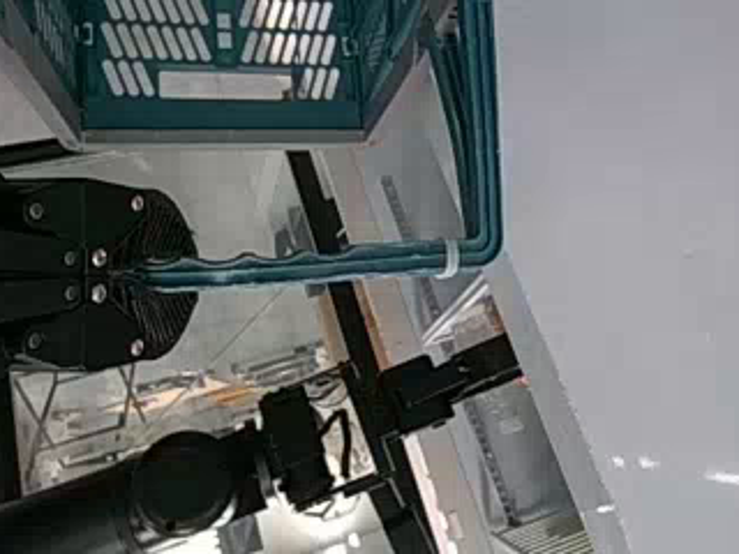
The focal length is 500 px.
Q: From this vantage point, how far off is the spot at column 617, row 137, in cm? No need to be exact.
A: 30
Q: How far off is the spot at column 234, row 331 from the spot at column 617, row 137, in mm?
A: 612
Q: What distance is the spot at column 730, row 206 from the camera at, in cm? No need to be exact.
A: 29
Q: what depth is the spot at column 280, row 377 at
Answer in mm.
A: 752
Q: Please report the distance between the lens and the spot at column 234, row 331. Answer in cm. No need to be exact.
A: 77
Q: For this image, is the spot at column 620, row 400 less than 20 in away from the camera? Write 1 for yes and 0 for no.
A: 1
